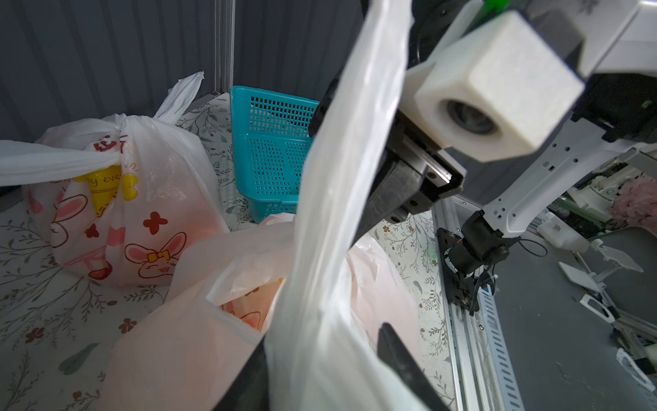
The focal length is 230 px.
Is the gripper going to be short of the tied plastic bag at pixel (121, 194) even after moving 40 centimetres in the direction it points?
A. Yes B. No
B.
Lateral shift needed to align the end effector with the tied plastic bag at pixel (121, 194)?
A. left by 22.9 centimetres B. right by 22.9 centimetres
A.
